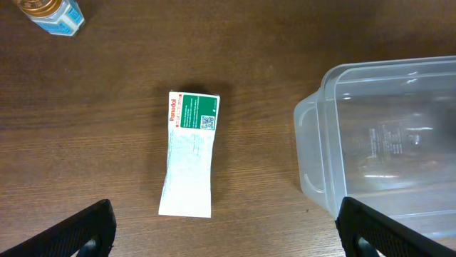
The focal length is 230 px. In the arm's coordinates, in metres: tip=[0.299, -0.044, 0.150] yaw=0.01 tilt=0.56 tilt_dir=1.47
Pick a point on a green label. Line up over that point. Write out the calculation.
Green label: pixel (198, 106)
Going straight down, the gripper lands at: (218, 174)
Offset right in the image ≈ -0.021 m
Offset up in the image ≈ 0.069 m
Image right, in the arm's axes = (cos(yaw), sin(yaw)) = (cos(0.01), sin(0.01)) = (1.000, 0.010)
Image up, in the arm's axes = (-sin(yaw), cos(yaw)) = (-0.010, 1.000)
Move = offset right · image right + offset up · image up = -0.021 · (1.000, 0.010) + 0.069 · (-0.010, 1.000) = (-0.022, 0.069) m
Target = tip + move = (0.299, -0.044) + (-0.022, 0.069) = (0.277, 0.025) m
Distance to move = √((-0.022)² + 0.069²) = 0.072 m
Lined up already (within 0.02 m)? 0.072 ≥ 0.02, so no
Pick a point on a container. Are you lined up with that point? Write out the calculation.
Container: pixel (375, 120)
Going straight down, the gripper lands at: (218, 174)
Offset right in the image ≈ 0.188 m
Offset up in the image ≈ 0.062 m
Image right, in the arm's axes = (cos(yaw), sin(yaw)) = (cos(0.01), sin(0.01)) = (1.000, 0.010)
Image up, in the arm's axes = (-sin(yaw), cos(yaw)) = (-0.010, 1.000)
Move = offset right · image right + offset up · image up = 0.188 · (1.000, 0.010) + 0.062 · (-0.010, 1.000) = (0.187, 0.064) m
Target = tip + move = (0.299, -0.044) + (0.187, 0.064) = (0.486, 0.020) m
Distance to move = √(0.187² + 0.064²) = 0.198 m
Lined up (within 0.02 m)? 0.198 ≥ 0.02, so no
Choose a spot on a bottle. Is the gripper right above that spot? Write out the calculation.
Bottle: pixel (55, 14)
Going straight down, the gripper lands at: (218, 174)
Offset right in the image ≈ -0.156 m
Offset up in the image ≈ 0.153 m
Image right, in the arm's axes = (cos(yaw), sin(yaw)) = (cos(0.01), sin(0.01)) = (1.000, 0.010)
Image up, in the arm's axes = (-sin(yaw), cos(yaw)) = (-0.010, 1.000)
Move = offset right · image right + offset up · image up = -0.156 · (1.000, 0.010) + 0.153 · (-0.010, 1.000) = (-0.158, 0.151) m
Target = tip + move = (0.299, -0.044) + (-0.158, 0.151) = (0.141, 0.107) m
Distance to move = √((-0.158)² + 0.151²) = 0.219 m
Lined up (within 0.02 m)? 0.219 ≥ 0.02, so no
